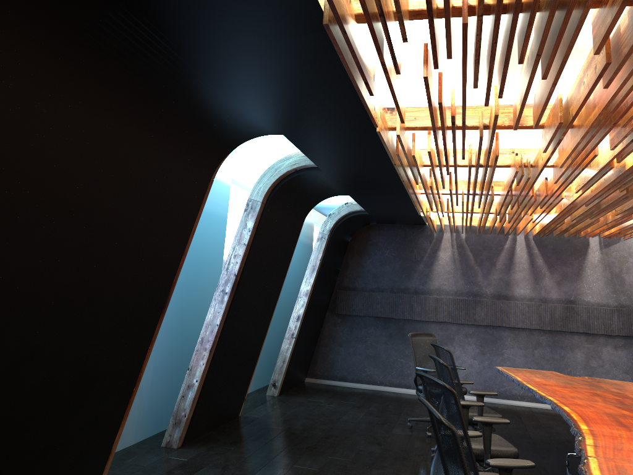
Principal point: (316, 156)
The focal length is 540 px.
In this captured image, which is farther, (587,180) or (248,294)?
(248,294)

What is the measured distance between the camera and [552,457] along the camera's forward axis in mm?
6327

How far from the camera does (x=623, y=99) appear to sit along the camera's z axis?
3169 millimetres

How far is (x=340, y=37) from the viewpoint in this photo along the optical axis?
2770 mm

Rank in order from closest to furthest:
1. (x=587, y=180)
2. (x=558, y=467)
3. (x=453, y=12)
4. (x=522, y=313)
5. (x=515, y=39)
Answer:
1. (x=453, y=12)
2. (x=515, y=39)
3. (x=587, y=180)
4. (x=558, y=467)
5. (x=522, y=313)

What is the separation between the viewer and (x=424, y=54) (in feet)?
10.00

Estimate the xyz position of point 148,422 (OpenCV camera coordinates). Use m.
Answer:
(-1.88, 2.97, 6.06)

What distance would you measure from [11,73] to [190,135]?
1.67 m

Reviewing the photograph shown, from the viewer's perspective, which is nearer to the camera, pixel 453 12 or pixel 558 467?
pixel 453 12

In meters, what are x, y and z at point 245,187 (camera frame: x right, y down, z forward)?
(-1.18, 0.52, 8.98)

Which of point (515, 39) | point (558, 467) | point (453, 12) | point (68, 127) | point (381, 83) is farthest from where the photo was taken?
point (558, 467)

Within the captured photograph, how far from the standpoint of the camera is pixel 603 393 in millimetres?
5946

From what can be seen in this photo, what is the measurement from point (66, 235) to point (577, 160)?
13.3 feet

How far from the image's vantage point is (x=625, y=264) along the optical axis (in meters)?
9.48

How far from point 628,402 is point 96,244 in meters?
5.35

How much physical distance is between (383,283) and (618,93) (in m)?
7.89

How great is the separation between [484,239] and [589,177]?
5.18 m

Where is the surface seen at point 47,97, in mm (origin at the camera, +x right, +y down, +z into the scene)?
(-1461, -319, 2943)

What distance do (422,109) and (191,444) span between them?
4.40 metres

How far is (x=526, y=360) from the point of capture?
9.50 meters

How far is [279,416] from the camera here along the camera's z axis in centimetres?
744

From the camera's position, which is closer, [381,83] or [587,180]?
[381,83]

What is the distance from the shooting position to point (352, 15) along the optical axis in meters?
2.70
